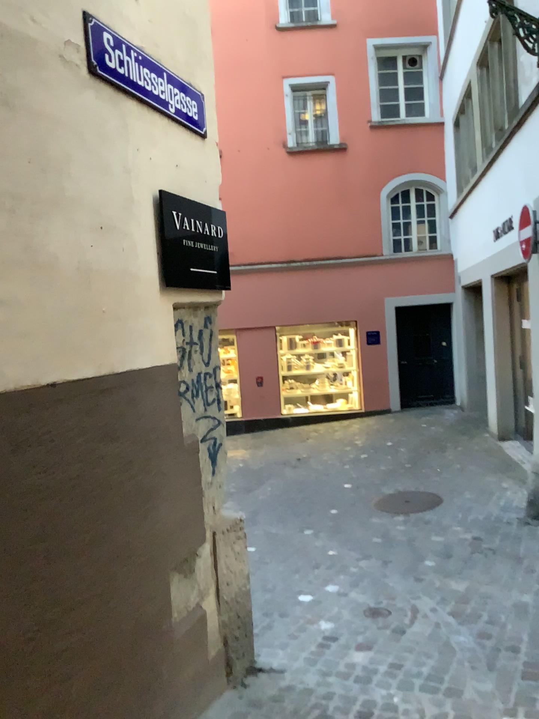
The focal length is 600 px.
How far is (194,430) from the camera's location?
273cm

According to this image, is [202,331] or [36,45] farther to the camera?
[202,331]

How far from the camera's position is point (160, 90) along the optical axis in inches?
99.3

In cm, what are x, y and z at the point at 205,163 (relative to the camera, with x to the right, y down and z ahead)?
(-31, -92, 290)

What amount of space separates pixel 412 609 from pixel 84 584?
253 cm

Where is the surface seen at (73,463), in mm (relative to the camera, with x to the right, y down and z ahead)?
(-628, 359, 1924)

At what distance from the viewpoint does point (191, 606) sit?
8.65 ft

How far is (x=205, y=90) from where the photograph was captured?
296 cm

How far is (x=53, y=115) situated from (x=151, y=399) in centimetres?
109

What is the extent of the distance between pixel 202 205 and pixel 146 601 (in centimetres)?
173

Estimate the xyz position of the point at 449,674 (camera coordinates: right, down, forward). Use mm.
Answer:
(904, 1610, 2988)

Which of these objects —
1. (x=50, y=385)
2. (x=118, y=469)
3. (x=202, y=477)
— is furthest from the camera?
(x=202, y=477)

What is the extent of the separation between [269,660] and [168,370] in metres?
1.77

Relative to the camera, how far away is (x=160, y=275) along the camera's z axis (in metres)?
2.49

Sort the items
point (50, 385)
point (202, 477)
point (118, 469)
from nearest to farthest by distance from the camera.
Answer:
1. point (50, 385)
2. point (118, 469)
3. point (202, 477)

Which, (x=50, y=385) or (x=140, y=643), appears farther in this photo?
(x=140, y=643)

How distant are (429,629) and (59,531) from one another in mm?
2532

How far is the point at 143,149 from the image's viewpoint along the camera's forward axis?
7.92 feet

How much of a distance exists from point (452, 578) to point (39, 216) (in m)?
3.70

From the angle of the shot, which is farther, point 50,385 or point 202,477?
point 202,477

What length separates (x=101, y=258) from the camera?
2.13 meters

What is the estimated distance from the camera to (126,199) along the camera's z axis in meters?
2.30

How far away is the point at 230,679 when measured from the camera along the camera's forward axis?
297 centimetres
